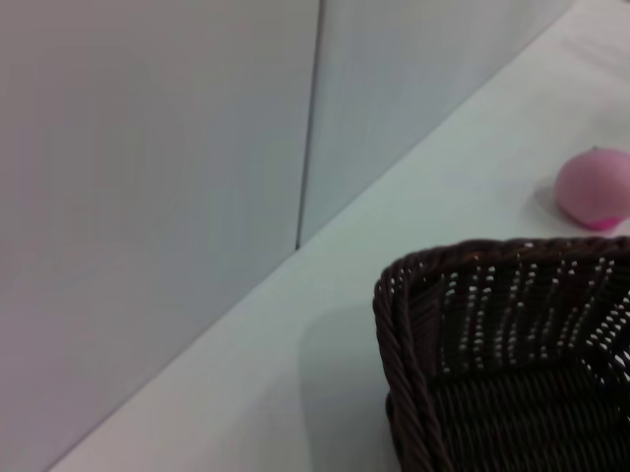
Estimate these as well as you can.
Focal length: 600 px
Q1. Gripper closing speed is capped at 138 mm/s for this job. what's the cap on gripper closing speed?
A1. 138 mm/s

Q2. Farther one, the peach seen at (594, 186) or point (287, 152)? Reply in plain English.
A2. The peach seen at (594, 186) is further away.

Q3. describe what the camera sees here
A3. An empty-looking dark woven basket sits on a white surface beside pale upright panels, with a round pink object behind it.

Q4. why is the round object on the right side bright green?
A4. It isn't green, it's pink.

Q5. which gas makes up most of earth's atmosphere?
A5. nitrogen

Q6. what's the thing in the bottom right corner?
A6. a dark brown woven basket

